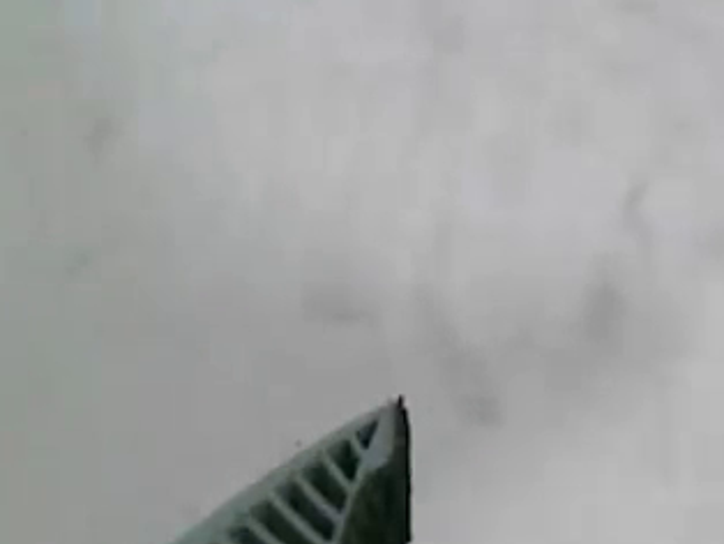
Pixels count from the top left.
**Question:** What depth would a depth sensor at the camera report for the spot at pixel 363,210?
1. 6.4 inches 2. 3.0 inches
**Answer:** 1

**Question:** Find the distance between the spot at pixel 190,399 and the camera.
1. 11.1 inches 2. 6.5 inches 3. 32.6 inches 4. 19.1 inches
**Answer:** 2

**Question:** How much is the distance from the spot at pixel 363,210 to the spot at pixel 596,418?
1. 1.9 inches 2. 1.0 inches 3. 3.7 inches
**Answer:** 1

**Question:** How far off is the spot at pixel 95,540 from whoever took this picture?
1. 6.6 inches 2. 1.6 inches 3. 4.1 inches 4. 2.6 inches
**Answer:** 1

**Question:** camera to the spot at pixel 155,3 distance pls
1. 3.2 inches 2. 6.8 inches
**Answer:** 2

